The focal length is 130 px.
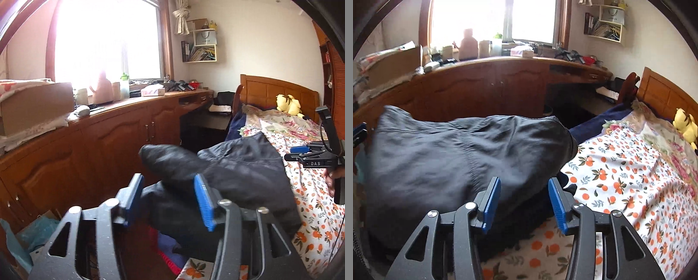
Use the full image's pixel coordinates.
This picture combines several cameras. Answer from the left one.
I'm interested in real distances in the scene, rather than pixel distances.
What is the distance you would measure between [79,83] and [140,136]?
66.4 centimetres

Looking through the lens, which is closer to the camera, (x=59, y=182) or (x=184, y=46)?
(x=59, y=182)

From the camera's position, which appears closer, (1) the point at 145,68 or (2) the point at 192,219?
(2) the point at 192,219

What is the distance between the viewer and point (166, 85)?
1.32m

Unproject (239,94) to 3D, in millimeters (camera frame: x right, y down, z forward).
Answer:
(656, -472, 1060)

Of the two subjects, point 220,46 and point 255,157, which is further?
point 220,46

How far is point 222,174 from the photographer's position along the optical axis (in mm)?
139

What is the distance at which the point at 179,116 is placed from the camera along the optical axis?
0.98 m

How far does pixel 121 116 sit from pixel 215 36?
6.019 ft

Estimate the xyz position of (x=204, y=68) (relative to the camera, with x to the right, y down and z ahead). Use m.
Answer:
(0.548, -1.192, 1.780)

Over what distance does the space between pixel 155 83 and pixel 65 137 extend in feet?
3.66

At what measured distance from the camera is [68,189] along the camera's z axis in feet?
1.18

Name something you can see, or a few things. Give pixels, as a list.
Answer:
- garment [243,170]

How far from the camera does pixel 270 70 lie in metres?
1.28

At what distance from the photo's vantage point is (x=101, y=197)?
0.49 meters

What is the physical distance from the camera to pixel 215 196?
8.4 centimetres

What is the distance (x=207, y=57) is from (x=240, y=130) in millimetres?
1357

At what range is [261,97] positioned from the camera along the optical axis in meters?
1.42
